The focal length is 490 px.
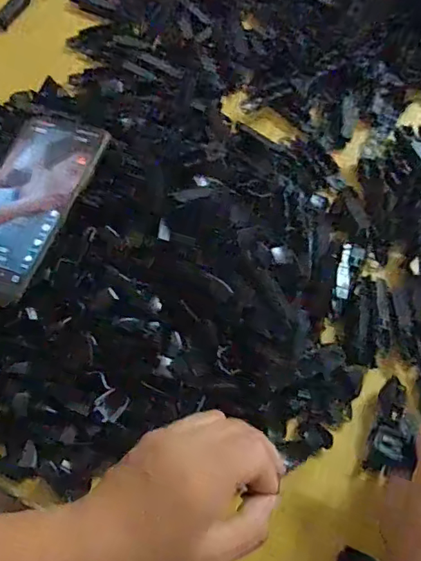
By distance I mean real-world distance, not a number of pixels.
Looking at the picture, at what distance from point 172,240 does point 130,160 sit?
78 millimetres

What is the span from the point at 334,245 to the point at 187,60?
0.24 metres

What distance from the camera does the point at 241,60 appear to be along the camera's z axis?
50.6 cm

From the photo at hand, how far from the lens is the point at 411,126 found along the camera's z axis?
1.597 ft

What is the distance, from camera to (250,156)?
427 millimetres

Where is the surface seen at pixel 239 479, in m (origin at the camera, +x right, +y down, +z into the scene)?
(0.013, 0.100, 0.240)

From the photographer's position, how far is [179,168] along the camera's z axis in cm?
39.8

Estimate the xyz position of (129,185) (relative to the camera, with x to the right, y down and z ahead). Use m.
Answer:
(-0.065, -0.072, 0.386)

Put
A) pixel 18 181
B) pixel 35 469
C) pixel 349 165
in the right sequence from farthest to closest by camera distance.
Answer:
pixel 349 165 > pixel 18 181 > pixel 35 469

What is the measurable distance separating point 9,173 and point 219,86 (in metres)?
0.22

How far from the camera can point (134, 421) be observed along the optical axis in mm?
319

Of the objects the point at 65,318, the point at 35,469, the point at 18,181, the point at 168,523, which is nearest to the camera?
the point at 168,523

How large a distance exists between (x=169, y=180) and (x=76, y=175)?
0.07 m

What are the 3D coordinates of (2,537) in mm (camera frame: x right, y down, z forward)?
(-109, 134, 239)

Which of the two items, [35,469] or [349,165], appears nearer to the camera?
[35,469]

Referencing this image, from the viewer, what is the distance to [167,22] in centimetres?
52.8

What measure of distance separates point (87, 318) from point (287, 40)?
0.35 meters

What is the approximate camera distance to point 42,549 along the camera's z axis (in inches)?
9.13

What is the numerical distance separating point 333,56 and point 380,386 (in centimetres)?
32.5

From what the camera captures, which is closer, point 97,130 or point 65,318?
point 65,318

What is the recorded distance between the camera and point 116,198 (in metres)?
0.38

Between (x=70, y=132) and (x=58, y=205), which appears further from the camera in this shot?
(x=70, y=132)

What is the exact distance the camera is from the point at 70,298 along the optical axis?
0.35 m
